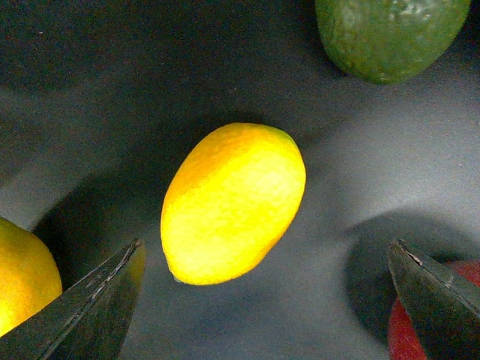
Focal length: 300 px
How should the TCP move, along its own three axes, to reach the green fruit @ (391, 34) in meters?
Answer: Move the gripper 0.046 meters to the right, 0.063 meters up and 0.042 meters forward.
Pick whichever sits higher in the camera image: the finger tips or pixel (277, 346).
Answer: The finger tips are higher in the camera image.
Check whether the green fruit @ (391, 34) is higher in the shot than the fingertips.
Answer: Yes.
